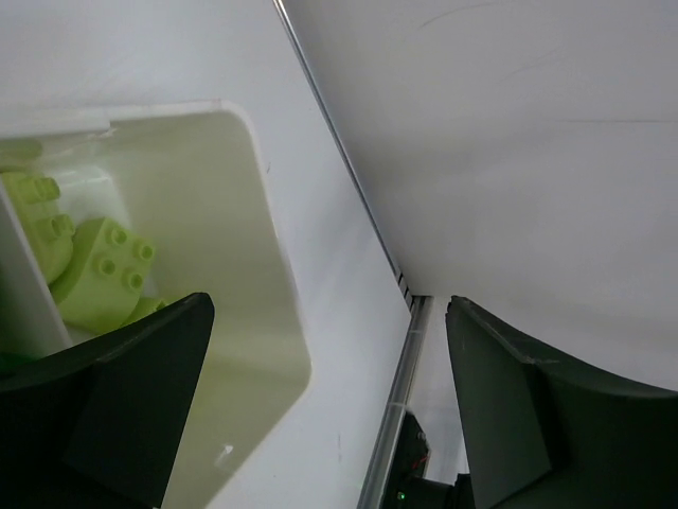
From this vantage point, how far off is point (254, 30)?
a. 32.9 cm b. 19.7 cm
a. 32.9 cm
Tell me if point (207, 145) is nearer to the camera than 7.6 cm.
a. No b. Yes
a. No
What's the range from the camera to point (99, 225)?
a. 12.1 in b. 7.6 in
b. 7.6 in
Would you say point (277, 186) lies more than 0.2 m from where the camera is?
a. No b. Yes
b. Yes
